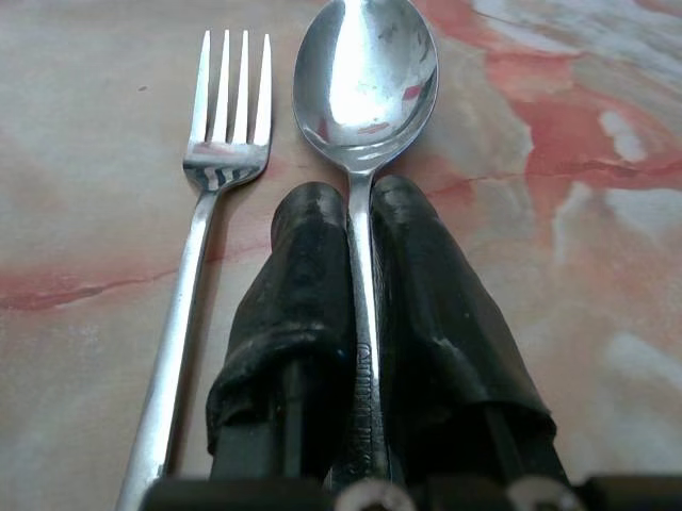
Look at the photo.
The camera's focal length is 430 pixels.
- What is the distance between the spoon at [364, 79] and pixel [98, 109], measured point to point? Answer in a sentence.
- The distance from the spoon at [364, 79] to pixel [98, 109] is 8.8 centimeters.
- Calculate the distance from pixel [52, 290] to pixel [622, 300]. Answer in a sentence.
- The distance of pixel [52, 290] from pixel [622, 300] is about 13.7 centimeters.
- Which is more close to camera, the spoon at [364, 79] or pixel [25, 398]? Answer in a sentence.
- Of pixel [25, 398] and the spoon at [364, 79], the one nearer the lens is pixel [25, 398].
